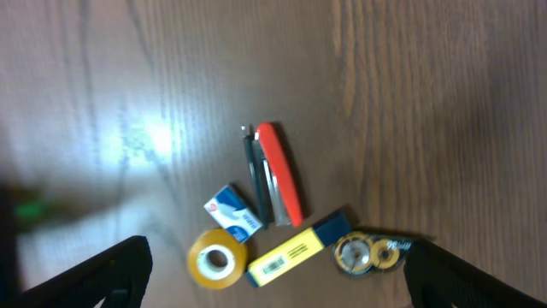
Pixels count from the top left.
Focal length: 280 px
Query: Could you tell me how long the yellow marker at (321, 234) is in the real world (centimetres)? Number only.
Result: 11.3
Query: How far apart are the yellow marker at (321, 234) and the tape roll at (215, 276) in real space, point to point (centimetres)? Number only.
Result: 11.2
Query: Tell me the width of the tape roll at (215, 276) in the real world. Measure in centimetres. Number only.
Result: 5.5
Query: To pick up the yellow marker at (321, 234), how wide is it across (centimetres)? Number only.
Result: 2.5
Query: how far away is the tape roll at (215, 276) from the camera in this shot
Measure in centimetres. Number only.
Result: 27.3
